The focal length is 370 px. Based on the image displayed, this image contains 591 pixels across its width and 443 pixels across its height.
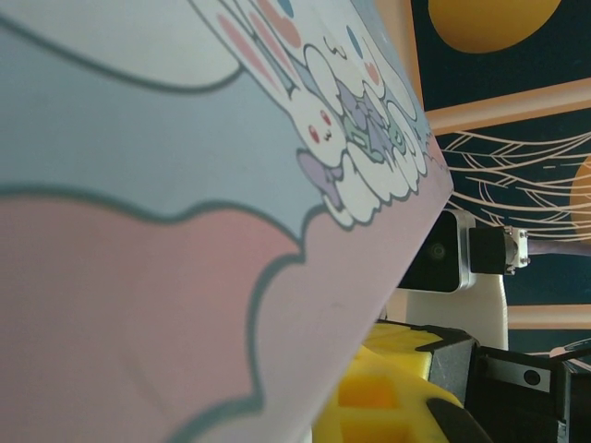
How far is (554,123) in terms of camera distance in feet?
1.79

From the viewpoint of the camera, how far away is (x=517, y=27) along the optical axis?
0.54m

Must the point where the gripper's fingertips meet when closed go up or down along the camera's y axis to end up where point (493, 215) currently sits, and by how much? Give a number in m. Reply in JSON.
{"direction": "up", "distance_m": 0.048}

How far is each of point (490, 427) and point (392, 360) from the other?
70 mm

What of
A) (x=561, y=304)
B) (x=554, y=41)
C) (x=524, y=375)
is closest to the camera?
(x=524, y=375)

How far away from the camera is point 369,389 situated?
0.07m

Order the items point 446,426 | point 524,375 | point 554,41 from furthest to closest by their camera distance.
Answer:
1. point 554,41
2. point 524,375
3. point 446,426

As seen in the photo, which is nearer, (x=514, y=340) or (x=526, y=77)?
(x=526, y=77)

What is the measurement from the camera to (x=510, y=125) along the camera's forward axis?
22.31 inches

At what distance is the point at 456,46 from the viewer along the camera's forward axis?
56.9cm

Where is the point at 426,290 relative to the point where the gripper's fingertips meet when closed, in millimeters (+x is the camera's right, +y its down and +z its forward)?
(68, 1, 97)

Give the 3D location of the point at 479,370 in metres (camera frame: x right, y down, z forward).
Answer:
(0.084, 0.067, 0.164)

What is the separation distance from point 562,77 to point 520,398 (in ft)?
1.84

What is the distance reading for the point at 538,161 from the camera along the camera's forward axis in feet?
1.85

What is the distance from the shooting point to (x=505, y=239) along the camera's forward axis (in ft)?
0.58

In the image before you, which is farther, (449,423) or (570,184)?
(570,184)

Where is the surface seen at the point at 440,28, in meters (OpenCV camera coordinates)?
(0.232, -0.309, 0.571)

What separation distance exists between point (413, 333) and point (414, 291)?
53 mm

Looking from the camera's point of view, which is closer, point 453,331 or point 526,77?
point 453,331

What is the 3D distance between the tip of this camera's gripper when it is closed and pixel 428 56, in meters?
0.62

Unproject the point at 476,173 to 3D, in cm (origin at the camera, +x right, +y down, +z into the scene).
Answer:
(30.1, -8.2, 59.9)

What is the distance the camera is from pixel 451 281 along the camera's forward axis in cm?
17.9

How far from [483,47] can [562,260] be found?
0.36 m

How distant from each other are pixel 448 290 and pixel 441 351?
58 mm

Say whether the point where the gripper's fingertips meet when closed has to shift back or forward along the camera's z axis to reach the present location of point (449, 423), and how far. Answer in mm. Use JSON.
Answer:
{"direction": "back", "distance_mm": 37}

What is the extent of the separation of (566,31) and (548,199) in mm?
242

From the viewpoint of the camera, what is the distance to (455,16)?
561 millimetres
